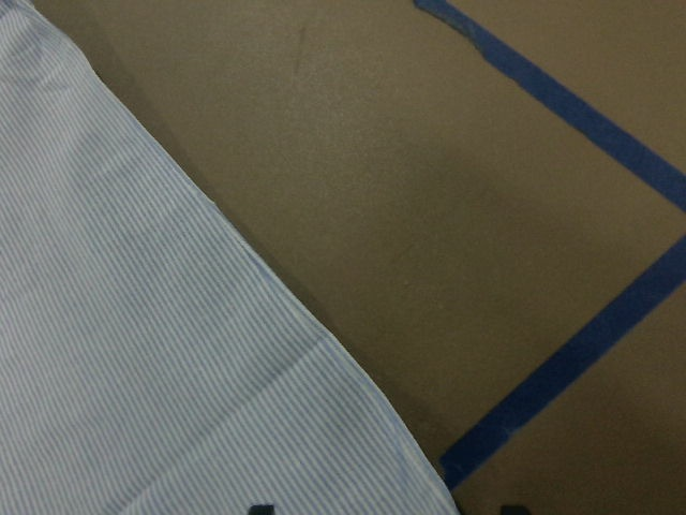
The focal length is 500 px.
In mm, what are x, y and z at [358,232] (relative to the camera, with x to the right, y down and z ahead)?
(5, -9, 192)

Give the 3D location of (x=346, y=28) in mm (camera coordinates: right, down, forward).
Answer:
(1, -100, 218)

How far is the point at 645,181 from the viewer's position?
0.549ft

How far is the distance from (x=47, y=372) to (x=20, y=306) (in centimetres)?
3.2

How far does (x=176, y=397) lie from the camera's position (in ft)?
0.633

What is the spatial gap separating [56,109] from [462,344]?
9.04 inches

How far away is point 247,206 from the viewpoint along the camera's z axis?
0.685ft

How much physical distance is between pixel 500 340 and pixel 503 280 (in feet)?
0.068

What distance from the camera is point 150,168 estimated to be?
8.87 inches

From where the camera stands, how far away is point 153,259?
21.3 cm

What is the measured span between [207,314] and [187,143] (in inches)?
3.22

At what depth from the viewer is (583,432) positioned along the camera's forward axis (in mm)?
154

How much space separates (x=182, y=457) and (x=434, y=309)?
109 mm

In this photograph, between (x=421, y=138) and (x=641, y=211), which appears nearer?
(x=641, y=211)

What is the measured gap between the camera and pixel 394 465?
0.164 meters

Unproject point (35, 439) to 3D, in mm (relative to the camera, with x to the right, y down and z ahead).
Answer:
(-128, 76, 205)

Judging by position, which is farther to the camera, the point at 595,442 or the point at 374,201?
the point at 374,201

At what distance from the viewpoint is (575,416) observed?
0.510ft

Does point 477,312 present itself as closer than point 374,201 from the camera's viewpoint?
Yes

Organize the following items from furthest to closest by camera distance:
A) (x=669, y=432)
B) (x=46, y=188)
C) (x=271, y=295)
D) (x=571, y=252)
(x=46, y=188)
(x=271, y=295)
(x=571, y=252)
(x=669, y=432)

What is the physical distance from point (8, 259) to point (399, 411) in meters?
0.187

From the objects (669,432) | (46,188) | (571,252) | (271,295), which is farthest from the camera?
(46,188)

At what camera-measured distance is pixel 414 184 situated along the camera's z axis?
0.625 feet
